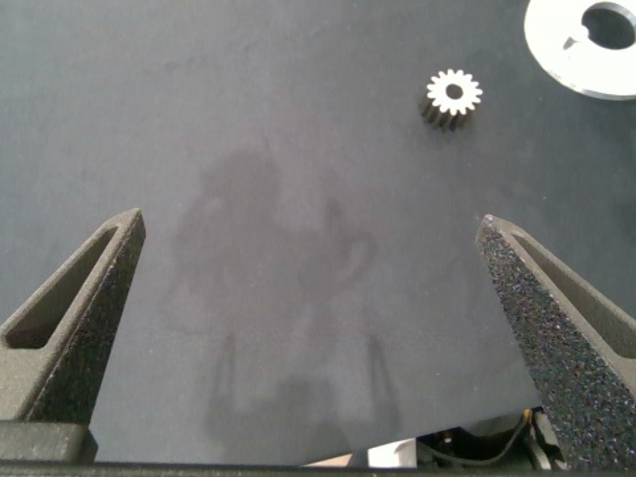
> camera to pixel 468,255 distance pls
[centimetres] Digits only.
34.9
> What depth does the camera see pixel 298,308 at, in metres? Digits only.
0.329
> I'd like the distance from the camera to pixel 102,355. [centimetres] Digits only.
9.0
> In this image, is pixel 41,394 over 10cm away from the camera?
Nope.
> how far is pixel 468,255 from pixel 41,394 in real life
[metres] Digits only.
0.326
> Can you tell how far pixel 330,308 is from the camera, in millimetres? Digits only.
331
